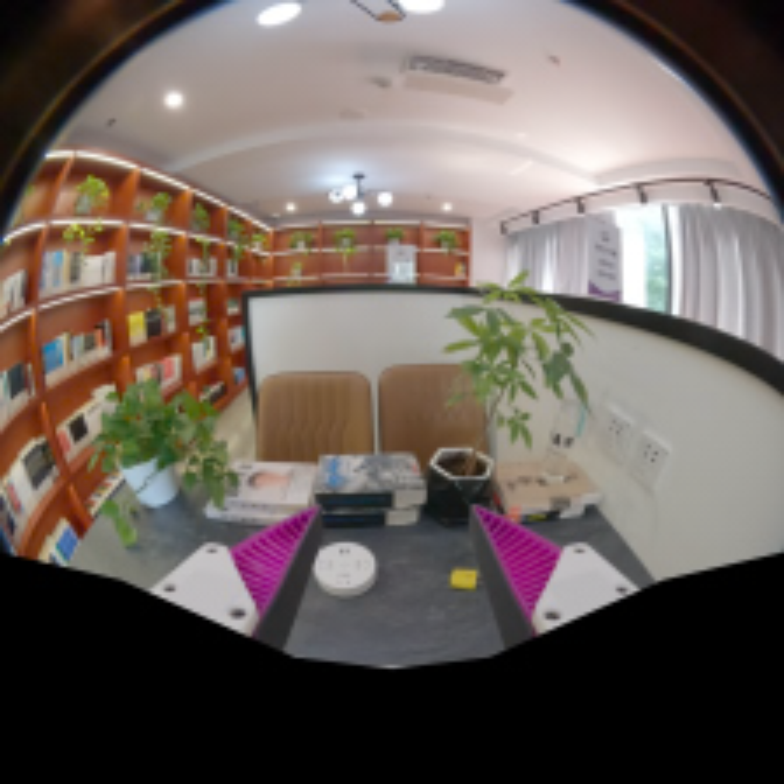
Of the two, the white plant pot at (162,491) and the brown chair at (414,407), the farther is the brown chair.
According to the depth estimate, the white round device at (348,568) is 41.7 centimeters from the camera.
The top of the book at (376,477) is 8.3 centimeters above the table.
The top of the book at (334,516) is 3.7 centimeters above the table.
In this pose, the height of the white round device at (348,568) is 3.1 centimeters.
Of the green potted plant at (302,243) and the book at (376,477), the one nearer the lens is the book.
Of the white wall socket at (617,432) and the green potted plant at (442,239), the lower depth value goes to the white wall socket.
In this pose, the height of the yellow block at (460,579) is 2.1 centimeters.
